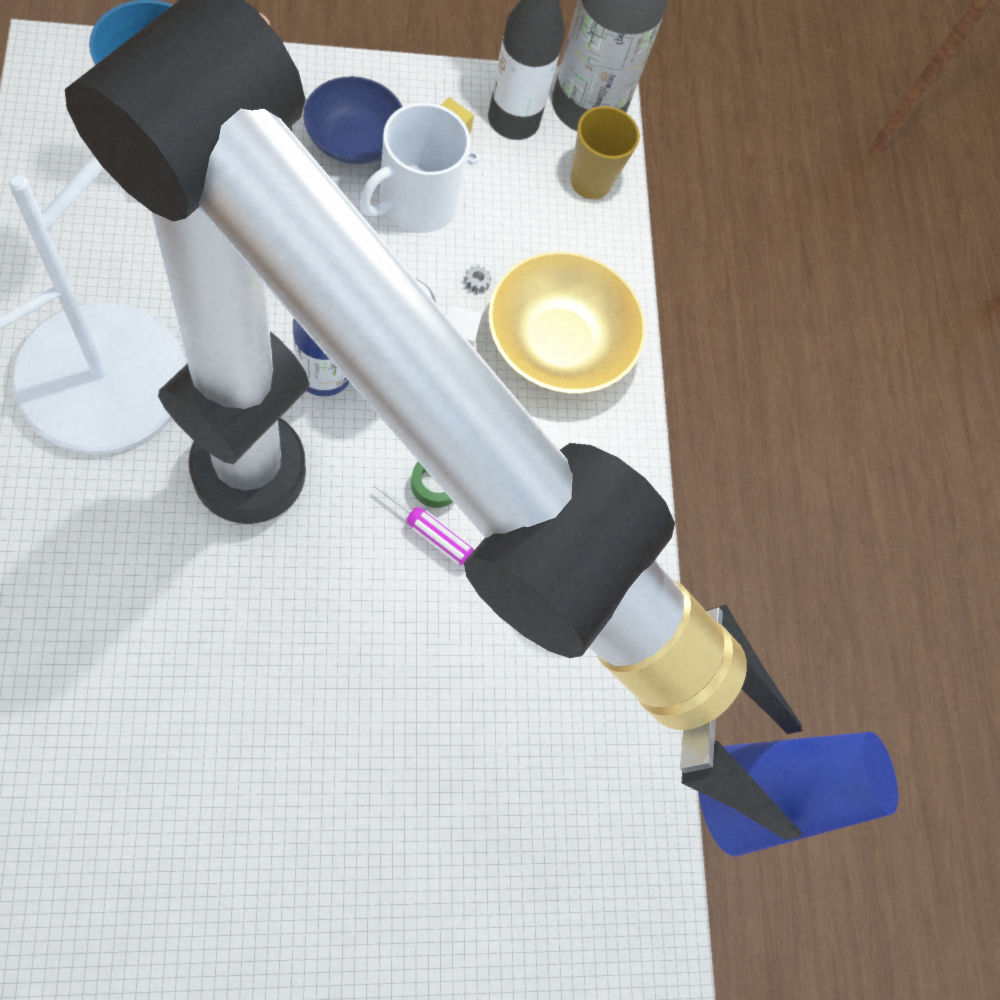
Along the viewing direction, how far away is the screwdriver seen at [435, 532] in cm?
103.5 cm
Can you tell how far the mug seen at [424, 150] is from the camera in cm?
117.0 cm
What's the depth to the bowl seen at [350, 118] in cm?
120.2 cm
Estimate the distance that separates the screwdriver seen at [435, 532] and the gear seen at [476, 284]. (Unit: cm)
27.9 cm
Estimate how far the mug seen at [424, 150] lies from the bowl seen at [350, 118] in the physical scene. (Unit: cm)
9.9 cm
